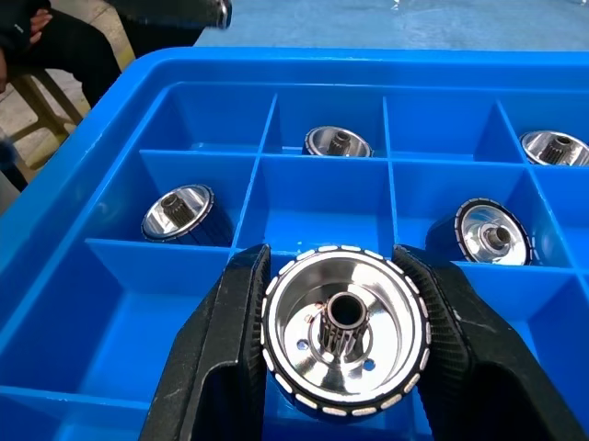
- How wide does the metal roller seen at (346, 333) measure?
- 3.4 centimeters
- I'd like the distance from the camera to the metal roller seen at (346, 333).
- 7.3 centimeters
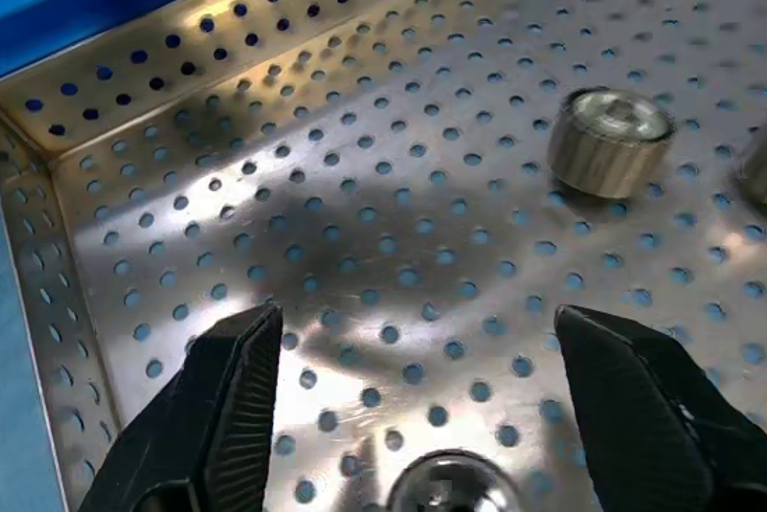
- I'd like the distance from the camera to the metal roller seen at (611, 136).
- 16.1 centimeters
